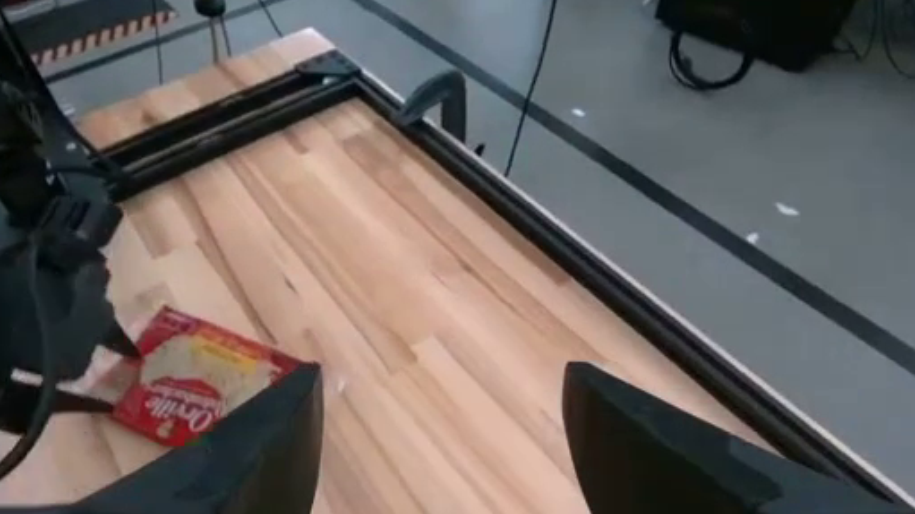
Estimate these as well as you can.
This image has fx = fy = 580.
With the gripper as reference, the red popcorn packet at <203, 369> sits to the left.
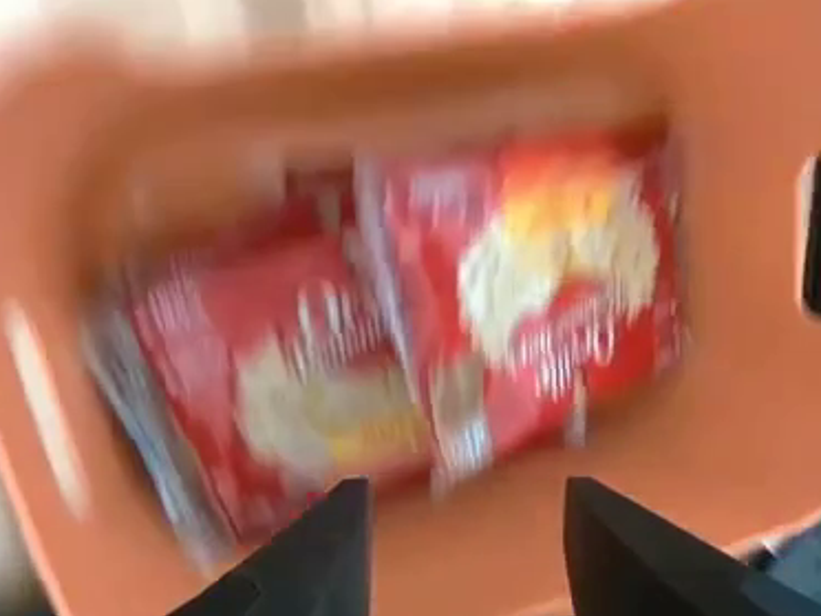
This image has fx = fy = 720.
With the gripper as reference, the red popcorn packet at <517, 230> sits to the right.
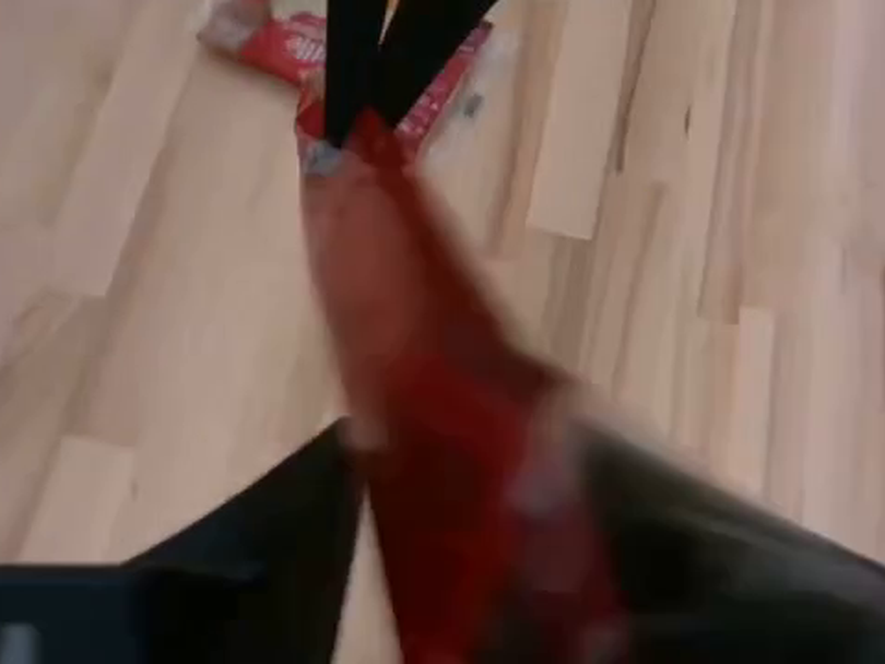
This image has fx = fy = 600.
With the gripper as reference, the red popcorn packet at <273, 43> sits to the left.
